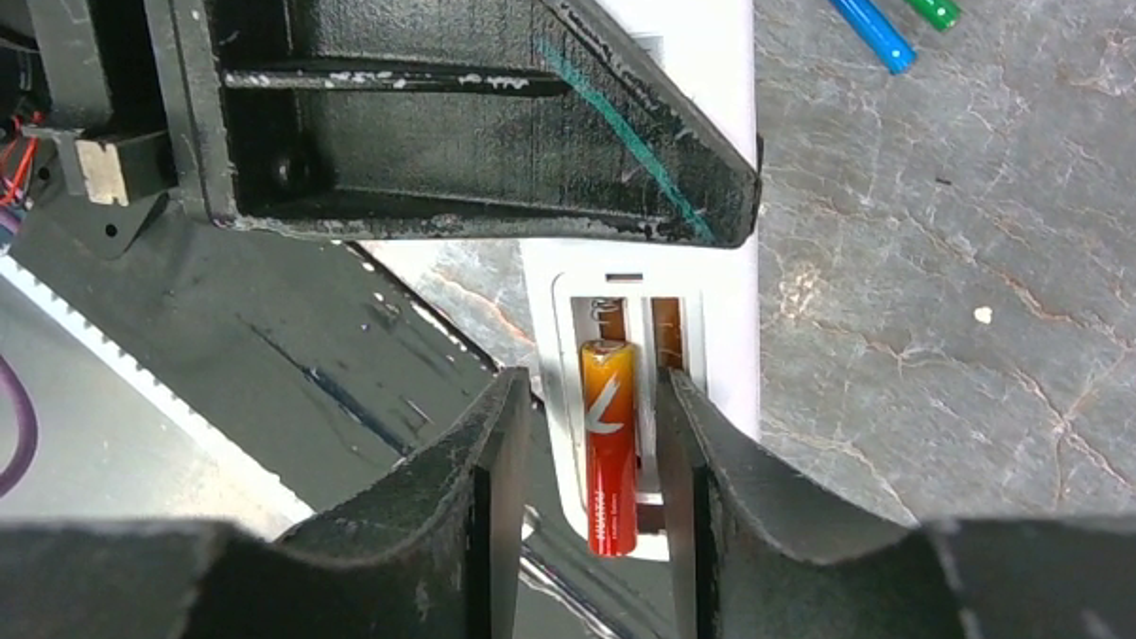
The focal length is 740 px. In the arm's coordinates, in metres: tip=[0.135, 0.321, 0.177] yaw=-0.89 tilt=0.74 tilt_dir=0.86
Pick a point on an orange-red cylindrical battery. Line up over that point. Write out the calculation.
Orange-red cylindrical battery: pixel (607, 360)
Where the gripper would land: (590, 384)
Error right in the image ≈ 0.005 m
Error up in the image ≈ 0.008 m
Image right, in the arm's axes = (cos(yaw), sin(yaw)) = (cos(-0.89), sin(-0.89)) = (0.629, -0.777)
Image up, in the arm's axes = (-sin(yaw), cos(yaw)) = (0.777, 0.629)
Move = error right * image right + error up * image up = 0.005 * (0.629, -0.777) + 0.008 * (0.777, 0.629) = (0.009, 0.001) m
Goal = tip + move = (0.135, 0.321) + (0.009, 0.001) = (0.144, 0.322) m
Distance to move = sqrt(0.009^2 + 0.001^2) = 0.009 m
Already lined up (within 0.02 m)? 0.009 < 0.02, so yes
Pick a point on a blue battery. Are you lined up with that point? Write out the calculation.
Blue battery: pixel (866, 19)
Where the gripper would land: (590, 384)
Error right in the image ≈ 0.079 m
Error up in the image ≈ 0.098 m
Image right, in the arm's axes = (cos(yaw), sin(yaw)) = (cos(-0.89), sin(-0.89)) = (0.629, -0.777)
Image up, in the arm's axes = (-sin(yaw), cos(yaw)) = (0.777, 0.629)
Move = error right * image right + error up * image up = 0.079 * (0.629, -0.777) + 0.098 * (0.777, 0.629) = (0.126, 0.000) m
Goal = tip + move = (0.135, 0.321) + (0.126, 0.000) = (0.261, 0.321) m
Distance to move = sqrt(0.126^2 + 0.000^2) = 0.126 m
Lined up (within 0.02 m)? 0.126 >= 0.02, so no
